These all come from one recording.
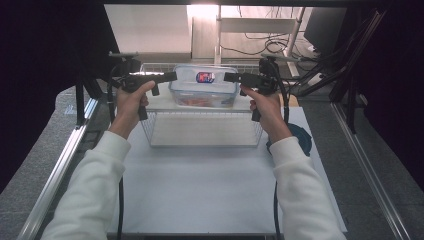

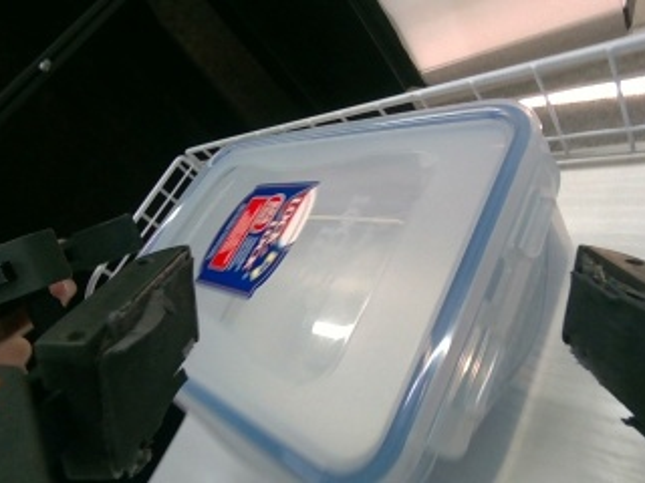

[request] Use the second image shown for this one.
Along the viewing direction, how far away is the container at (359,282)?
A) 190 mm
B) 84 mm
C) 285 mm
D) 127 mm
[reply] D
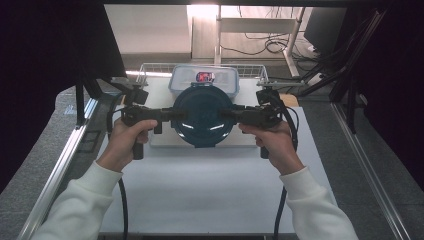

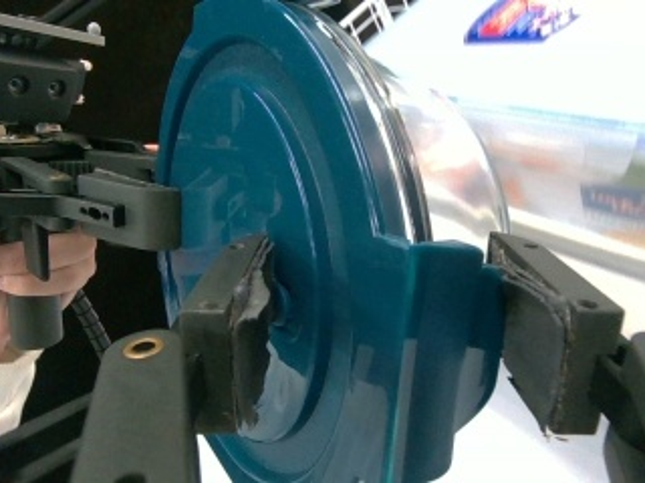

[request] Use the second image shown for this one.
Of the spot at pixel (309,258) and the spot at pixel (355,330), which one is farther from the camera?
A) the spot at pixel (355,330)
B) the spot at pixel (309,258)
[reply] B
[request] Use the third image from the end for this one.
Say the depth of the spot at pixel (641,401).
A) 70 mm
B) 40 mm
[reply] A
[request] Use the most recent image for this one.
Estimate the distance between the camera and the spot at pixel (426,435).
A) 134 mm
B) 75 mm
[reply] B
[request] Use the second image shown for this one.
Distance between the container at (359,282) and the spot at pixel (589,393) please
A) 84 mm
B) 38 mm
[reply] A
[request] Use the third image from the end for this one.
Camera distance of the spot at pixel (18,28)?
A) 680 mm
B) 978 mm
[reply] B
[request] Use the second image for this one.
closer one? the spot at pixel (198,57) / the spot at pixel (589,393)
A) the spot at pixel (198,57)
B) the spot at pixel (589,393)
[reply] B
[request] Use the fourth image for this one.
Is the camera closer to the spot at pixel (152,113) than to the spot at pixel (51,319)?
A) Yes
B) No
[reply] B
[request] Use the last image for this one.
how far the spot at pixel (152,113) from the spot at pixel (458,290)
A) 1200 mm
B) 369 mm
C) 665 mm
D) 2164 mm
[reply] A
